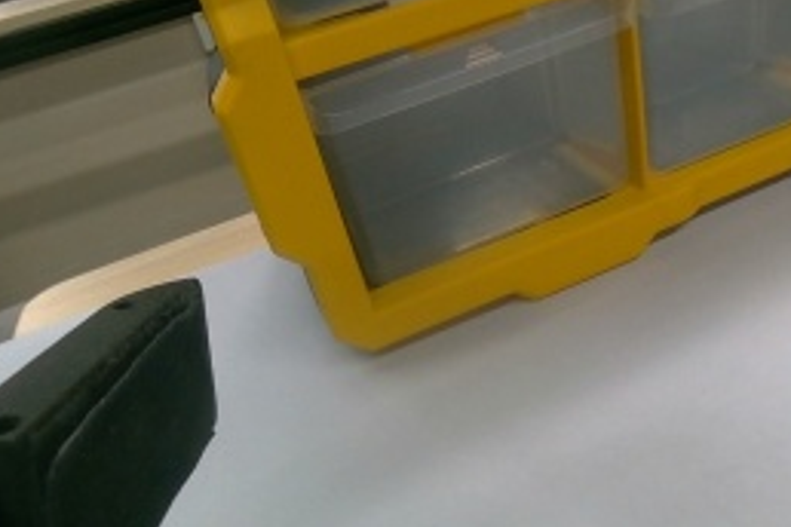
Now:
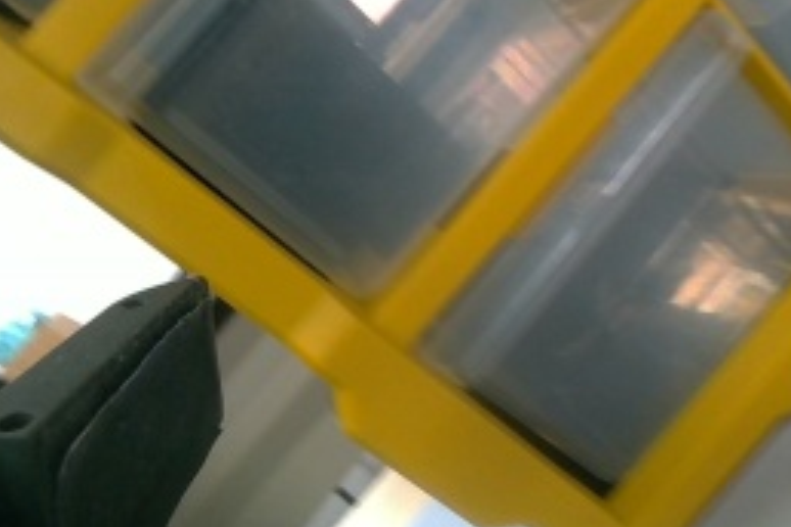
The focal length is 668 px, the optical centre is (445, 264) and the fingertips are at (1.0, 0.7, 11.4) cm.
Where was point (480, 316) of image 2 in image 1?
[360, 91]
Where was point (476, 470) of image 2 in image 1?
[294, 201]
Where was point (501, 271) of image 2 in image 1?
[393, 68]
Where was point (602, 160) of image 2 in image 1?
[502, 36]
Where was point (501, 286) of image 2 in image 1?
[388, 79]
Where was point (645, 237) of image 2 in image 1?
[480, 145]
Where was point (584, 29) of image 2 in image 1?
out of view
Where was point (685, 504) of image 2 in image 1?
[421, 318]
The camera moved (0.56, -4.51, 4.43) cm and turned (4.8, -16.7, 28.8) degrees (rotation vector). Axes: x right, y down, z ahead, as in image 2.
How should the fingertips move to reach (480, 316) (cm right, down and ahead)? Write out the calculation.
Same point in image 1: (360, 91)
Lens distortion: small
Corrected for the turn = (360, 91) rotated by (-4.8, 16.7, -28.8) degrees = (490, 162)
Parallax in y = 162 - 316 = -154 px
Pixels from centre = 162 - 264 = -102 px
Depth = (focal length * move down - pixels from centre * move ahead) / parallax = (668 * (-4.51) - (-102) * 4.43) / (-154) = (-3012.68 - (-451.86)) / (-154) = -2560.82 / (-154) = 16.6 cm
Right of the camera = (x - centre x) * depth / focal length = (480 - 445) * 16.6 / 668 = 0.9 cm
Down from the camera = (y - centre y) * depth / focal length = (316 - 264) * 16.6 / 668 = 1.3 cm
From the fingertips = (right, down, depth) - fingertips = (0.9, 1.3, 16.6) - (1.0, 0.7, 11.4) = (-0.1, 0.6, 5.2) cm
Between the fingers? no
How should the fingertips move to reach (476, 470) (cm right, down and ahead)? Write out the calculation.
Same point in image 1: (294, 201)
Lens distortion: small
Corrected for the turn = (294, 201) rotated by (-4.8, 16.7, -28.8) degrees = (486, 287)
Parallax in y = 287 - 470 = -183 px
Pixels from centre = 287 - 264 = 23 px
Depth = (focal length * move down - pixels from centre * move ahead) / parallax = (668 * (-4.51) - 23 * 4.43) / (-183) = (-3012.68 - 101.89) / (-183) = -3114.57 / (-183) = 17.0 cm
Right of the camera = (x - centre x) * depth / focal length = (476 - 445) * 17.0 / 668 = 0.8 cm
Down from the camera = (y - centre y) * depth / focal length = (470 - 264) * 17.0 / 668 = 5.2 cm
From the fingertips = (right, down, depth) - fingertips = (0.8, 5.2, 17.0) - (1.0, 0.7, 11.4) = (-0.2, 4.5, 5.6) cm
Between the fingers? no
